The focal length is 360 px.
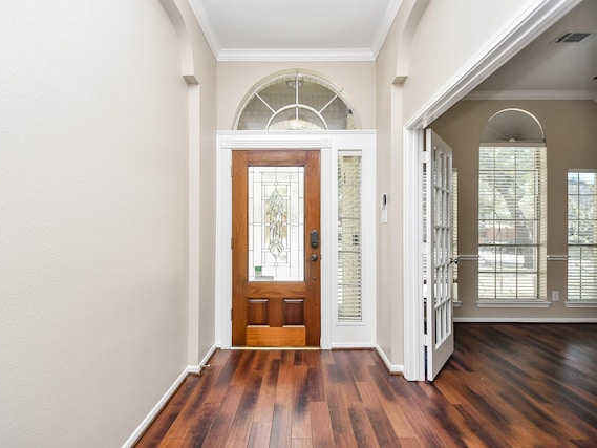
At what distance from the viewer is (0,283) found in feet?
3.75

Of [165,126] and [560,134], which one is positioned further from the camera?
[560,134]

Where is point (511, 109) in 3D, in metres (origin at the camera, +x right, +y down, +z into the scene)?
(2.77, -1.49, 4.59)

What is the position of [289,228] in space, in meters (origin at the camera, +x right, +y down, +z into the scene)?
(-0.09, 0.04, 3.64)

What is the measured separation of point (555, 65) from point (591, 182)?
174 centimetres

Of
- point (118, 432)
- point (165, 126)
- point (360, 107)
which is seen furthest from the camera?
point (360, 107)

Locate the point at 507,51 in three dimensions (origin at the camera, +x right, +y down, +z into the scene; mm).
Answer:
(923, -760, 1562)

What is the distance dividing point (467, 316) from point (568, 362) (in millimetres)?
1371

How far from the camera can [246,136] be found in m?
3.61

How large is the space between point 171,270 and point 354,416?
5.19ft

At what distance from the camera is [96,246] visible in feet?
5.34

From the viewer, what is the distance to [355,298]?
11.9ft

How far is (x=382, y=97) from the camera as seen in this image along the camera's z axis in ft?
11.0

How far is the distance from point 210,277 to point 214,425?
1435 millimetres

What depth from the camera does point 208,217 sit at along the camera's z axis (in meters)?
3.28

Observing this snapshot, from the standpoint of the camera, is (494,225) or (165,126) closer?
(165,126)

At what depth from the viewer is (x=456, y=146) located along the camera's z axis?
4550 millimetres

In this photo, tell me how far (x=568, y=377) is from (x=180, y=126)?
12.2 ft

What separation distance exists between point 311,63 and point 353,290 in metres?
2.36

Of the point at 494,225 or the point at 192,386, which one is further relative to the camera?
the point at 494,225

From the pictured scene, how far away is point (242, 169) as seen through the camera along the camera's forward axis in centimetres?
362

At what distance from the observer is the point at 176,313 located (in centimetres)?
267

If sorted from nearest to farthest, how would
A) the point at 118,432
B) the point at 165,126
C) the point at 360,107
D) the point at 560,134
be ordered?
the point at 118,432 → the point at 165,126 → the point at 360,107 → the point at 560,134
